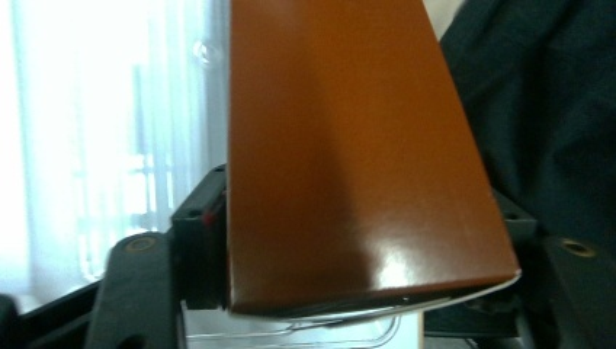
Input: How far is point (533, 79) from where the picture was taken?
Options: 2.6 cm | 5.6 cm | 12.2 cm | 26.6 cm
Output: 26.6 cm
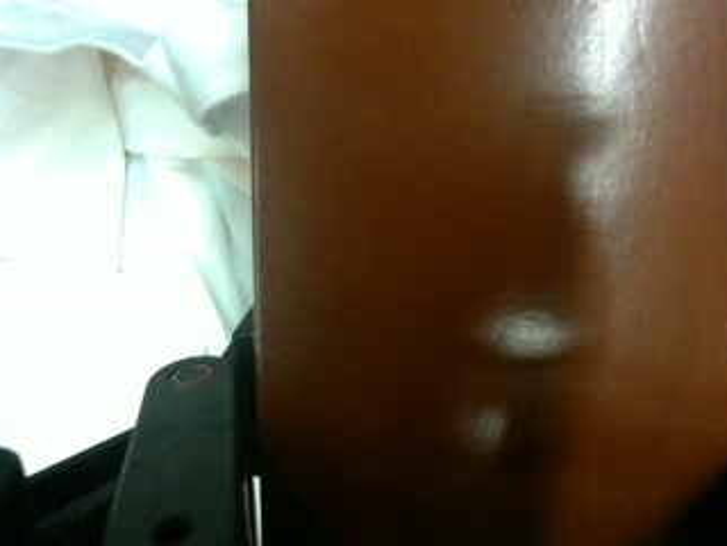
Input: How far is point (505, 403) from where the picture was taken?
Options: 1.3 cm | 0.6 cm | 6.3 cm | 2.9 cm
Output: 6.3 cm
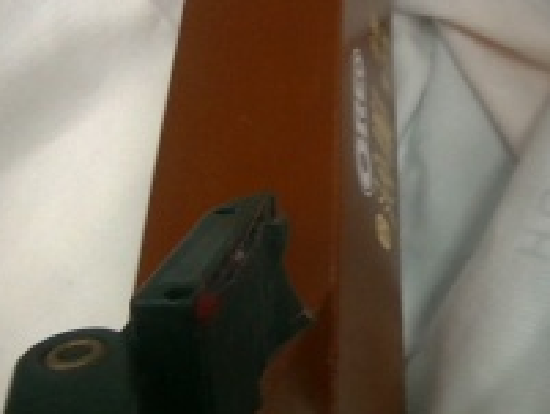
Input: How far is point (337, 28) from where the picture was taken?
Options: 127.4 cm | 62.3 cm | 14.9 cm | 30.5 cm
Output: 14.9 cm
